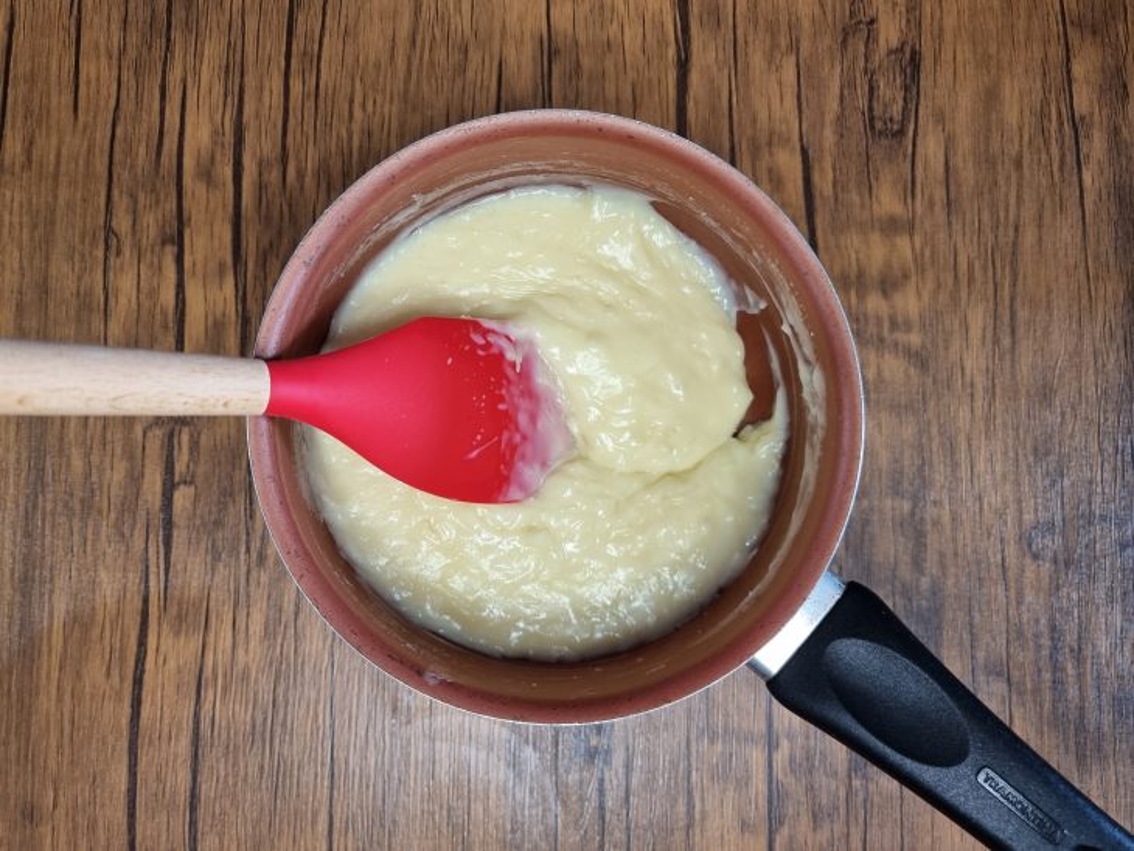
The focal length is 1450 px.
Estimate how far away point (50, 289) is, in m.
0.475
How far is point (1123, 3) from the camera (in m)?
0.489
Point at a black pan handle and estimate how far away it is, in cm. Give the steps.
Pixel: (932, 732)
Opposite edges: (808, 639), (1131, 847)
Apparent size = √((1131 - 808)² + (847 - 639)²) = 384 px
Real size ≈ 11.2 cm
Depth = focal length · real size / apparent size = 1450 · 11.2 / 384 = 42.3 cm
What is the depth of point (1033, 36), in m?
0.488
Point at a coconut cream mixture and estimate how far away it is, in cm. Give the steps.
Pixel: (617, 410)
Opposite edges: (547, 657), (589, 191)
Apparent size = √((589 - 547)² + (657 - 191)²) = 468 px
Real size ≈ 14.6 cm
Depth = focal length · real size / apparent size = 1450 · 14.6 / 468 = 45.2 cm
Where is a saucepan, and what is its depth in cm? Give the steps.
Pixel: (796, 545)
Opposite edges: (361, 179), (1125, 844)
Apparent size = √((1125 - 361)² + (844 - 179)²) = 1013 px
Real size ≈ 29.6 cm
Depth = focal length · real size / apparent size = 1450 · 29.6 / 1013 = 42.4 cm
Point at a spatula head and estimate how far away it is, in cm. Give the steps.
Pixel: (434, 407)
Opposite edges: (269, 373), (567, 432)
Apparent size = √((567 - 269)² + (432 - 373)²) = 304 px
Real size ≈ 8.9 cm
Depth = focal length · real size / apparent size = 1450 · 8.9 / 304 = 42.5 cm
